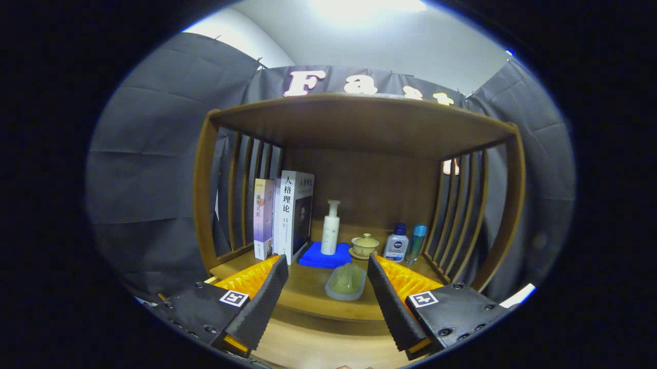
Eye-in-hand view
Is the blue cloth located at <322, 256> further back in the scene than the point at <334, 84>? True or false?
False

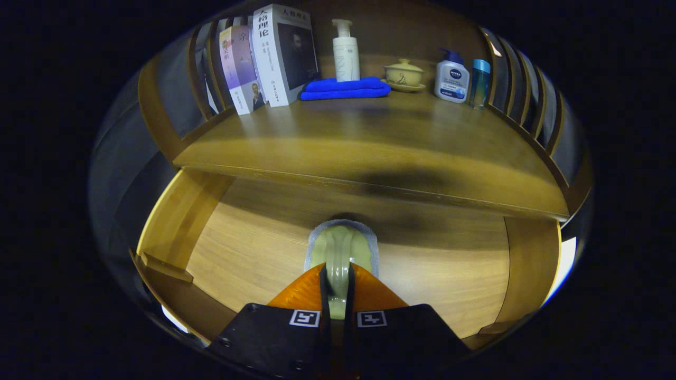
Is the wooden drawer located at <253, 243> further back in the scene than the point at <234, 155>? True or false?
True

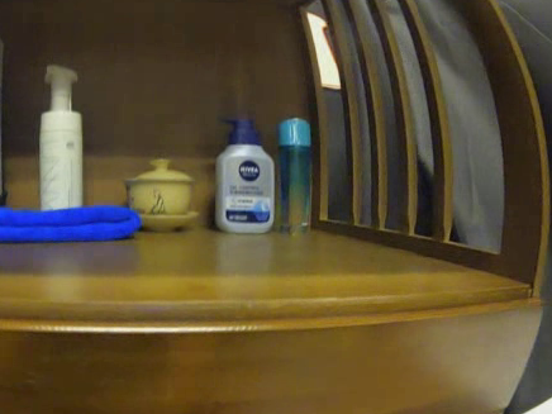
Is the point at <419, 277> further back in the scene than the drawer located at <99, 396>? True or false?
True

